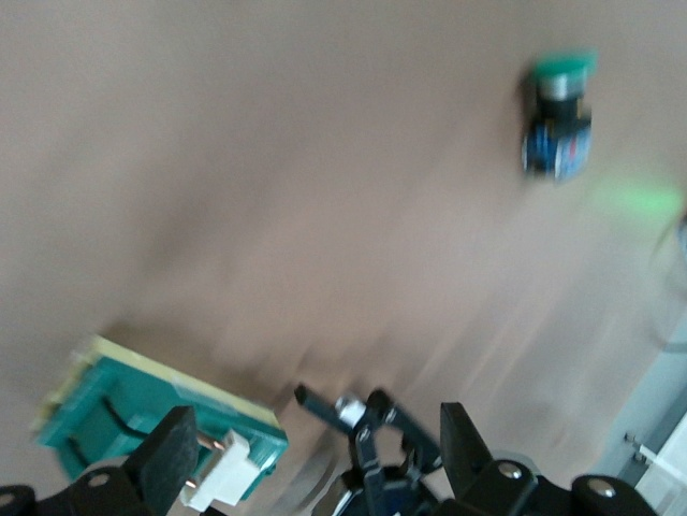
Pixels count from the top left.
Operator: How long would a straight line from the spot at (438, 142) to the spot at (366, 212) be (centimetres)?
Robot: 6.5 cm.
Operator: In this picture, how far from the camera is the spot at (366, 212) (centimetres)?
Robot: 25.2 cm.
Operator: distance the spot at (313, 37) and the spot at (616, 292)
Answer in centimetres.
Robot: 43.1 cm.
